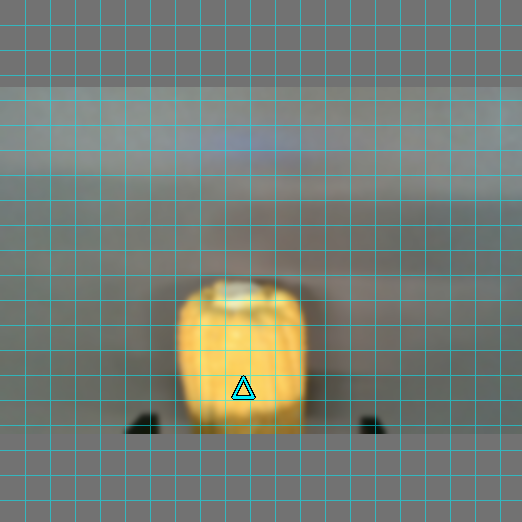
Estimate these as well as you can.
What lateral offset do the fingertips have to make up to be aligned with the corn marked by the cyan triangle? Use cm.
left 0.4 cm
